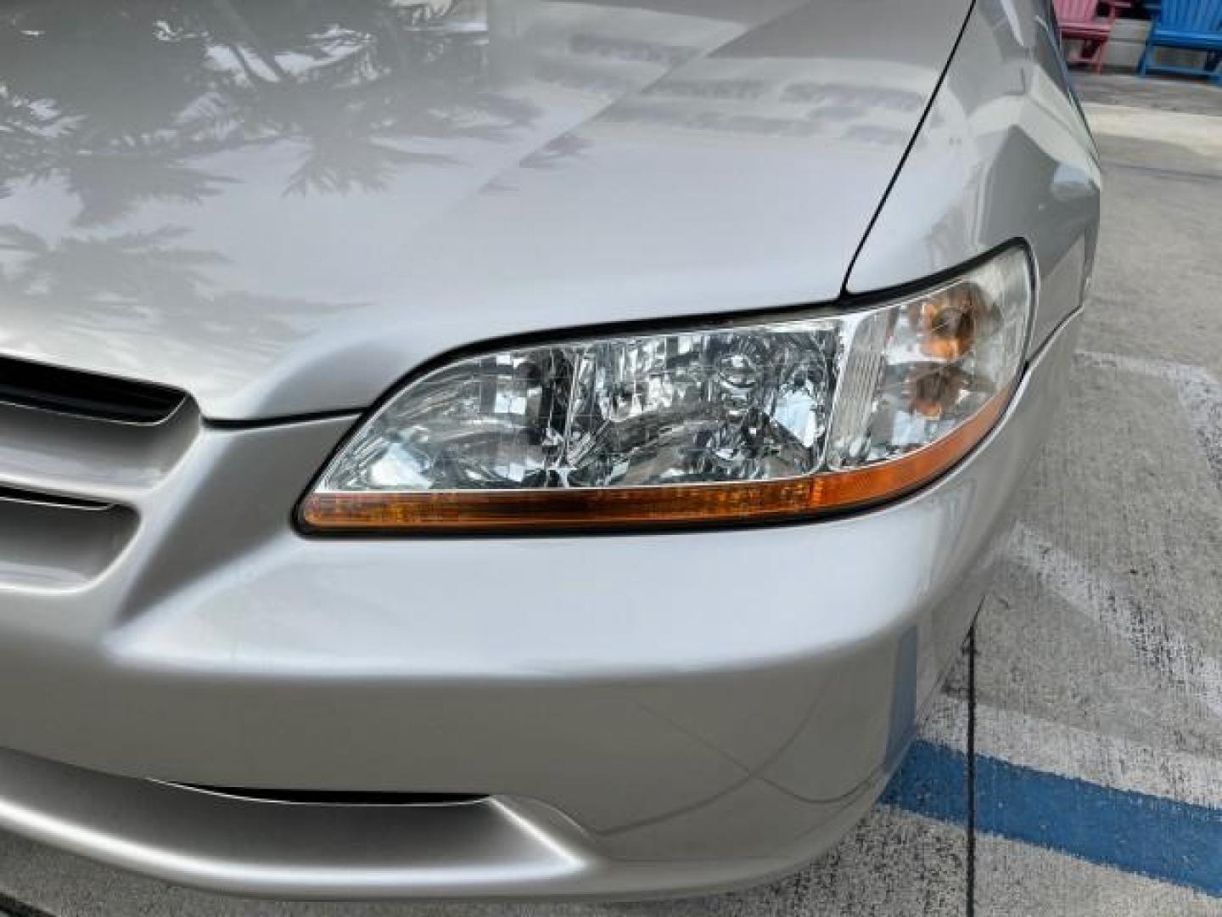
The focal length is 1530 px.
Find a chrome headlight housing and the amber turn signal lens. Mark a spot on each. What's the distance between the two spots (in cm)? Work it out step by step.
Chrome headlight housing: pixel (691, 419), depth ≈ 106.2 cm
Amber turn signal lens: pixel (643, 499), depth ≈ 104.4 cm
Difference across the image ≈ 6.4 cm
Depth difference = 106.2 - 104.4 = 1.8 cm
Total distance = √(difference across the image² + depth difference²) = √(6.4² + 1.8²) = 6.6 cm
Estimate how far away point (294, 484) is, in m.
1.04
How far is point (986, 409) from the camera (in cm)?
113.3
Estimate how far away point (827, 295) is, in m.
1.04
